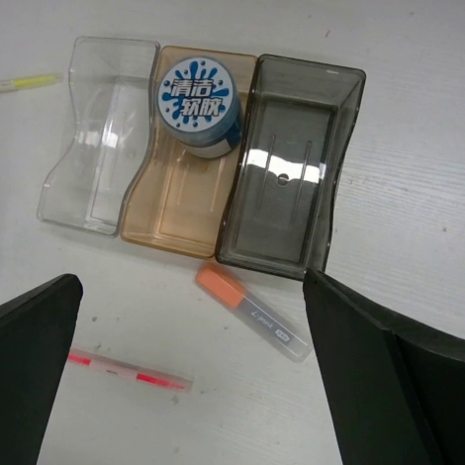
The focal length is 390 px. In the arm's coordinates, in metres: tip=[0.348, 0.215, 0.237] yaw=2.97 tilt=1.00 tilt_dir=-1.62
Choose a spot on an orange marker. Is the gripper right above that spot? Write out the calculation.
Orange marker: at (215, 279)
Going straight down, the gripper lands at: (245, 277)
Error right in the image: about -0.025 m
Error up in the image: about -0.001 m
Image right, in the arm's axes = (cos(yaw), sin(yaw)) = (cos(2.97), sin(2.97)) = (-0.985, 0.171)
Image up, in the arm's axes = (-sin(yaw), cos(yaw)) = (-0.171, -0.985)
Move = error right * image right + error up * image up = -0.025 * (-0.985, 0.171) + (-0.001) * (-0.171, -0.985) = (0.025, -0.003) m
Goal = tip + move = (0.348, 0.215) + (0.025, -0.003) = (0.373, 0.212) m
Distance to move = sqrt(0.025^2 + (-0.003)^2) = 0.025 m
Lined up (within 0.02 m)? 0.025 >= 0.02, so no
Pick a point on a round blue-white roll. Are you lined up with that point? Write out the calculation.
Round blue-white roll: at (197, 94)
Going straight down, the gripper lands at: (245, 277)
Error right in the image: about -0.024 m
Error up in the image: about 0.138 m
Image right, in the arm's axes = (cos(yaw), sin(yaw)) = (cos(2.97), sin(2.97)) = (-0.985, 0.171)
Image up, in the arm's axes = (-sin(yaw), cos(yaw)) = (-0.171, -0.985)
Move = error right * image right + error up * image up = -0.024 * (-0.985, 0.171) + 0.138 * (-0.171, -0.985) = (0.000, -0.140) m
Goal = tip + move = (0.348, 0.215) + (0.000, -0.140) = (0.348, 0.075) m
Distance to move = sqrt(0.000^2 + (-0.140)^2) = 0.140 m
Lined up (within 0.02 m)? 0.140 >= 0.02, so no
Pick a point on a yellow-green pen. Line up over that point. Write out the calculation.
Yellow-green pen: at (46, 79)
Going straight down, the gripper lands at: (245, 277)
Error right in the image: about -0.198 m
Error up in the image: about 0.205 m
Image right, in the arm's axes = (cos(yaw), sin(yaw)) = (cos(2.97), sin(2.97)) = (-0.985, 0.171)
Image up, in the arm's axes = (-sin(yaw), cos(yaw)) = (-0.171, -0.985)
Move = error right * image right + error up * image up = -0.198 * (-0.985, 0.171) + 0.205 * (-0.171, -0.985) = (0.160, -0.236) m
Goal = tip + move = (0.348, 0.215) + (0.160, -0.236) = (0.508, -0.021) m
Distance to move = sqrt(0.160^2 + (-0.236)^2) = 0.285 m
Lined up already (within 0.02 m)? 0.285 >= 0.02, so no
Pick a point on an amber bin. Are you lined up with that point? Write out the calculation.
Amber bin: at (179, 193)
Going straight down, the gripper lands at: (245, 277)
Error right in the image: about -0.059 m
Error up in the image: about 0.079 m
Image right, in the arm's axes = (cos(yaw), sin(yaw)) = (cos(2.97), sin(2.97)) = (-0.985, 0.171)
Image up, in the arm's axes = (-sin(yaw), cos(yaw)) = (-0.171, -0.985)
Move = error right * image right + error up * image up = -0.059 * (-0.985, 0.171) + 0.079 * (-0.171, -0.985) = (0.045, -0.088) m
Goal = tip + move = (0.348, 0.215) + (0.045, -0.088) = (0.393, 0.127) m
Distance to move = sqrt(0.045^2 + (-0.088)^2) = 0.099 m
Lined up (within 0.02 m)? 0.099 >= 0.02, so no
